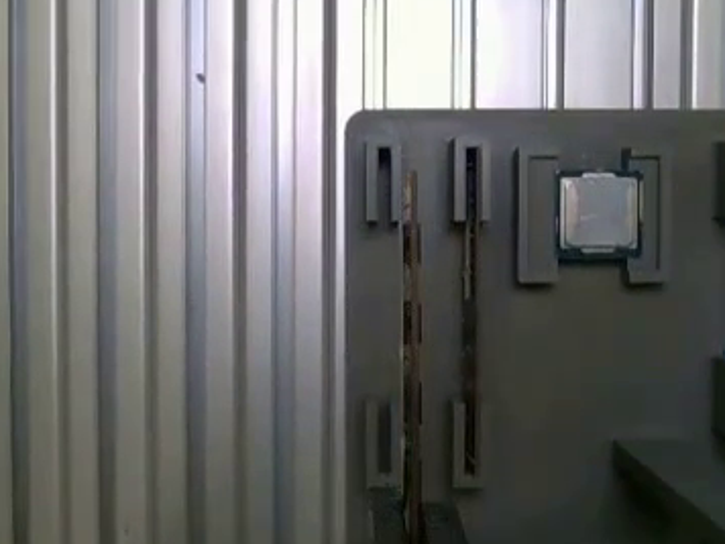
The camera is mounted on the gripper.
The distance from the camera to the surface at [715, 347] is three hundred forty-eight millimetres.
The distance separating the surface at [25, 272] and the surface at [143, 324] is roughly fifty-eight millimetres.
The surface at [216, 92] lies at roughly three hundred fifty-four millimetres from the camera.
